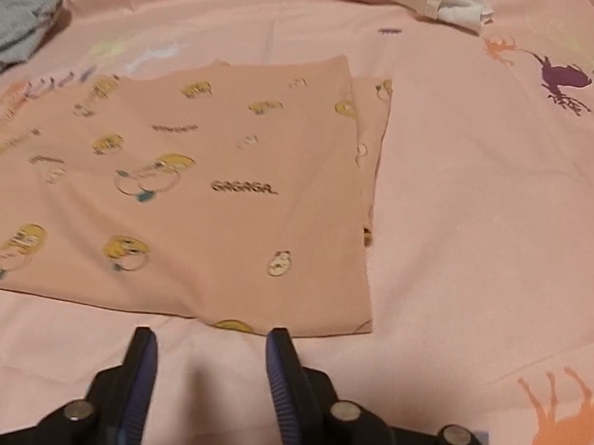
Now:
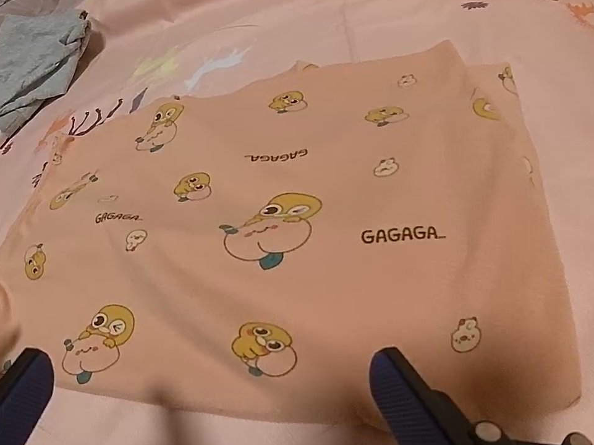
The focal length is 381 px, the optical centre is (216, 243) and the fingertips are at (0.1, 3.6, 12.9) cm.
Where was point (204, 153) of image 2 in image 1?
[122, 121]
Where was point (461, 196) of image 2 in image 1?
[298, 166]
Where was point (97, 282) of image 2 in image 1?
[22, 207]
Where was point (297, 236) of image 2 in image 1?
[168, 181]
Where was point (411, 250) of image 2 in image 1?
[248, 199]
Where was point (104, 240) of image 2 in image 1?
[33, 175]
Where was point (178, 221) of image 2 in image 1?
[88, 166]
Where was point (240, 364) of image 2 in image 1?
[108, 263]
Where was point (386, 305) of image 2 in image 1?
[220, 233]
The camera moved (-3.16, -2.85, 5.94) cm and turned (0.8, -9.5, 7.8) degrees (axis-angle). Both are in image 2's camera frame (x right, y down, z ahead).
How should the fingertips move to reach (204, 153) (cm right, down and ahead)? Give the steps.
In image 1: (122, 121)
Lens distortion: too large to triangulate
Depth by eye ≈ 24.0 cm
Right of the camera = (x − centre x) × depth / focal length = (204 − 216) × 24.0 / 381 = -0.8 cm
Down from the camera = (y − centre y) × depth / focal length = (153 − 243) × 24.0 / 381 = -5.7 cm
From the fingertips = (right, down, depth) − fingertips = (-0.8, -5.7, 24.0) − (0.1, 3.6, 12.9) = (-0.9, -9.3, 11.1) cm
Between the fingers? no
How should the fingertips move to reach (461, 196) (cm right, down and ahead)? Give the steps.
In image 1: (298, 166)
Lens distortion: too large to triangulate
Depth by eye ≈ 13.6 cm
Right of the camera ≈ 10.4 cm
Down from the camera ≈ -2.0 cm
From the fingertips = (right, down, depth) − fingertips = (10.4, -2.0, 13.6) − (0.1, 3.6, 12.9) = (10.3, -5.6, 0.7) cm
Between the fingers? no
